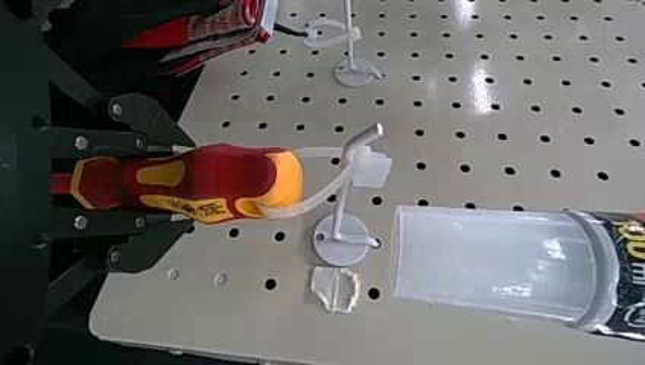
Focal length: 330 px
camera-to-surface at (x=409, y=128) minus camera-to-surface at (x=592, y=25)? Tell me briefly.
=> -5 centimetres, approximately.
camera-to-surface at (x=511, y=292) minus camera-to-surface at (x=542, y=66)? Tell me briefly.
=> -18 centimetres, approximately.
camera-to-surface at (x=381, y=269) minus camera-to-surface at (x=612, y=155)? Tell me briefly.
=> -3 centimetres, approximately.
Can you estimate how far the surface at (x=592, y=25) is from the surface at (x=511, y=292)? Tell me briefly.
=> Looks like 32 centimetres.
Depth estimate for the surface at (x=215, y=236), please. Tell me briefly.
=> I'd say 20 centimetres.
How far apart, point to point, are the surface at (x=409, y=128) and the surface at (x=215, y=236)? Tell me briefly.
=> It comes to 15 centimetres.
